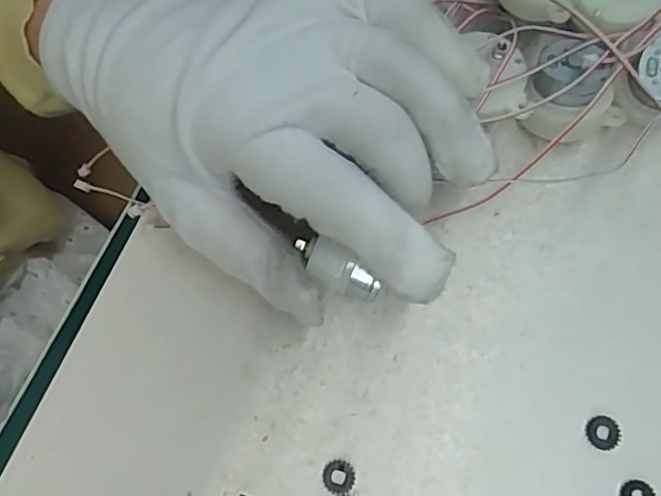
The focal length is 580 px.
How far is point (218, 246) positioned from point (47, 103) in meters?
0.128

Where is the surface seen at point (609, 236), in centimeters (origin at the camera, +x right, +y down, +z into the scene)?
(10.2, -0.4, 21.6)

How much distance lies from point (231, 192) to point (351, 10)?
0.231ft

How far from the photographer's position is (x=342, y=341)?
0.681ft

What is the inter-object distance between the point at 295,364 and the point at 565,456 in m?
0.095

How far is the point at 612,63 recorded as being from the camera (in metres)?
0.197

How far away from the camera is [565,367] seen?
20.5 centimetres

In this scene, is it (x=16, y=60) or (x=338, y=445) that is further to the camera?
(x=16, y=60)

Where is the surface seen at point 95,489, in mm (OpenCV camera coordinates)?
(-78, 80, 196)

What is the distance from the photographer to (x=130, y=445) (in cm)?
19.9

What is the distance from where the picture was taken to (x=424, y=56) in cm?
18.1

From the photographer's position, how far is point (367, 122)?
173mm

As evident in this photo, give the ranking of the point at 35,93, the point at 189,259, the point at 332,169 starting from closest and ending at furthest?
the point at 332,169
the point at 189,259
the point at 35,93

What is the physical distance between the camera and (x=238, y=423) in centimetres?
20.1

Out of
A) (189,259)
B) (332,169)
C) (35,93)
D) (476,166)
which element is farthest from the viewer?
(35,93)

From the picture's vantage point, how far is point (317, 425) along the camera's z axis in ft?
0.662

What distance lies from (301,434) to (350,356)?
1.21 inches

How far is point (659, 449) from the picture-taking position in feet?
0.649

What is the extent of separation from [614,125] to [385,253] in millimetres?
112

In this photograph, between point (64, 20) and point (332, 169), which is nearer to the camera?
point (332, 169)

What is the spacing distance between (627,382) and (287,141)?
0.466ft

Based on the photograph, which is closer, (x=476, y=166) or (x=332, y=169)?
(x=332, y=169)

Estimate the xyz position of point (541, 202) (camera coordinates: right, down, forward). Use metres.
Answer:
(0.078, -0.017, 0.218)
